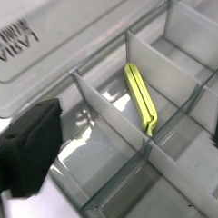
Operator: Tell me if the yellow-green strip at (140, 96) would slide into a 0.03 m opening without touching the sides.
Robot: yep
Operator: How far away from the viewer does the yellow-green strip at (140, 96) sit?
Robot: 0.15 m.
